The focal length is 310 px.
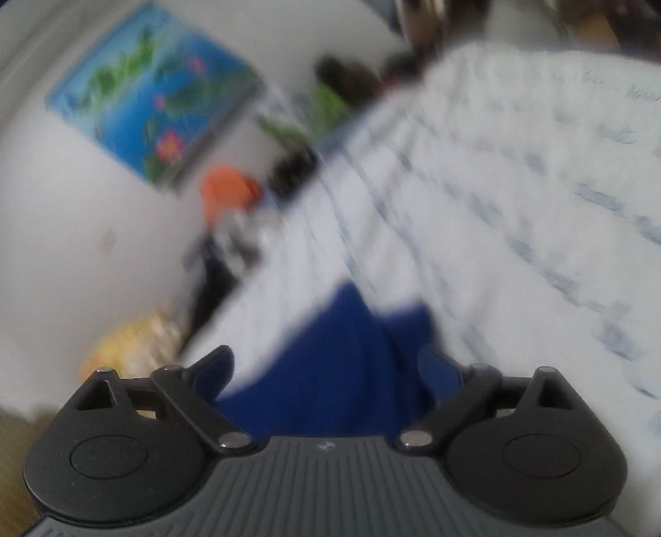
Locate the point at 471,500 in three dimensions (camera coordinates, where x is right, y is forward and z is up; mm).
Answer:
(24, 38, -37)

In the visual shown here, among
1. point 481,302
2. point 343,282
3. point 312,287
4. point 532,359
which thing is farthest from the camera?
point 312,287

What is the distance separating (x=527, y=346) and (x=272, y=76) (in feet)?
8.919

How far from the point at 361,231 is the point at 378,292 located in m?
0.115

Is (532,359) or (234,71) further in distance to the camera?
(234,71)

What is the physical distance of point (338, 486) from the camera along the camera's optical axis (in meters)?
0.044

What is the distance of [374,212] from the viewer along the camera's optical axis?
370 mm

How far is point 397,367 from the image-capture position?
21.5cm

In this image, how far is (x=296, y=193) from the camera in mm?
728

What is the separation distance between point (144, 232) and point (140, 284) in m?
0.381

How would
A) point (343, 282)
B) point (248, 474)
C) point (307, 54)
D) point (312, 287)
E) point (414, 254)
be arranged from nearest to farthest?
point (248, 474), point (414, 254), point (343, 282), point (312, 287), point (307, 54)

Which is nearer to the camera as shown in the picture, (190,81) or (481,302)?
(481,302)

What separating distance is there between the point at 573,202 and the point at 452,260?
0.106 meters

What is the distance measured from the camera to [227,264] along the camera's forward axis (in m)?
0.796

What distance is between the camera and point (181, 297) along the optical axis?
3.384 ft

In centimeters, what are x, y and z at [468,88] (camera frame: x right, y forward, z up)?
(19.5, 33.8, 26.5)

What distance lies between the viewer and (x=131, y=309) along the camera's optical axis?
76.69 inches

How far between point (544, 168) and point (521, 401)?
0.211 meters

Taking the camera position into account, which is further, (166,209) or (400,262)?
(166,209)

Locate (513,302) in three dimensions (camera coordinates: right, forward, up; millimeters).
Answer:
(114, 165, -14)

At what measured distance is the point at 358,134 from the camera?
1.843 feet

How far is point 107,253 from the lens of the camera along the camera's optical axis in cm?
183.3

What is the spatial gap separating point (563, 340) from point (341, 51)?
2746 mm
